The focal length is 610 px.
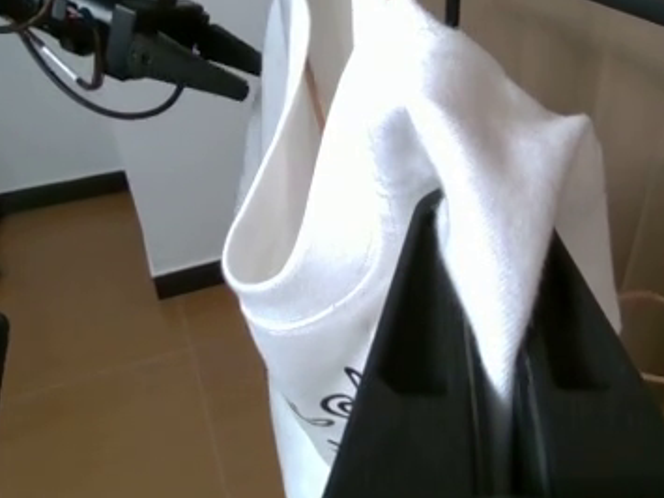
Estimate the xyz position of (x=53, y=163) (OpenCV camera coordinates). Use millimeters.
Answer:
(-989, -311, 2326)

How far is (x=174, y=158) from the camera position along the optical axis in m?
1.696

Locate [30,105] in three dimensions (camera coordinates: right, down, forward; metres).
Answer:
(-1.026, -0.499, 2.233)

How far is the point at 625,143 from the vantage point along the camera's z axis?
3.150 feet

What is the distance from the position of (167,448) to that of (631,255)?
3.719 feet

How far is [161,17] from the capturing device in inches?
18.40

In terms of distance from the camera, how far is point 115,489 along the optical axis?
143.1 cm

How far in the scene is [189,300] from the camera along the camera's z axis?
1921 millimetres

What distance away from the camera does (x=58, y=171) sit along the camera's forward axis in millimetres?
2339

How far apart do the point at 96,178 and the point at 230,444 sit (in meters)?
1.326

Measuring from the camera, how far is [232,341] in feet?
5.845

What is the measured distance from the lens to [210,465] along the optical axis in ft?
4.793

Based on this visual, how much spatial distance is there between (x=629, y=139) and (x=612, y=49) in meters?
0.154

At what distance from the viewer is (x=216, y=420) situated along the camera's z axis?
1556mm

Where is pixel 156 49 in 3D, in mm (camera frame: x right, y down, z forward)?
(-126, -146, 457)
